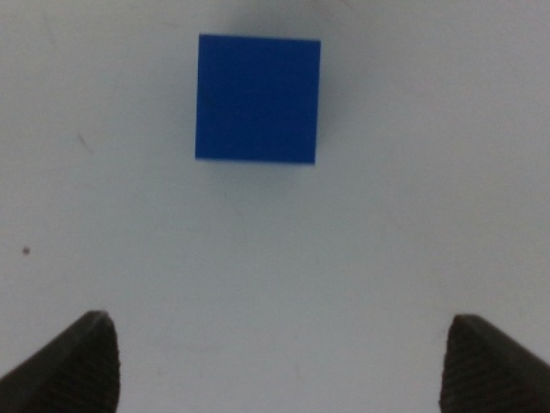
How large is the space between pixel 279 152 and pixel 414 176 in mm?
86

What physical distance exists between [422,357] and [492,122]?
120 millimetres

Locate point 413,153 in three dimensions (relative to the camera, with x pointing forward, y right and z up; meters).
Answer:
(0.290, 0.068, 0.026)

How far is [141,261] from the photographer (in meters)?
0.29

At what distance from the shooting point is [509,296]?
11.66 inches

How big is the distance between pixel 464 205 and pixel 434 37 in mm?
83

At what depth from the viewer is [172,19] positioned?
0.913 ft

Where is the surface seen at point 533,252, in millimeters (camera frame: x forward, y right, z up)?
(296, 127, -23)

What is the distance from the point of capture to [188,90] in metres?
0.28

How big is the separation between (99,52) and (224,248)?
0.11 m

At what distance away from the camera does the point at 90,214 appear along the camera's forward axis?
0.927 ft

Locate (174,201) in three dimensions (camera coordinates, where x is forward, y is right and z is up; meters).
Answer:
(0.285, -0.050, 0.003)

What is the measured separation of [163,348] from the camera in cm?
28.8

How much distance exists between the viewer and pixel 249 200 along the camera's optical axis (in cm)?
28.7

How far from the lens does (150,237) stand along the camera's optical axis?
11.23 inches

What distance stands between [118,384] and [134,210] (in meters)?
0.17

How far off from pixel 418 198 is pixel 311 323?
0.08m

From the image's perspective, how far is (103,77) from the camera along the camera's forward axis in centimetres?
27.9
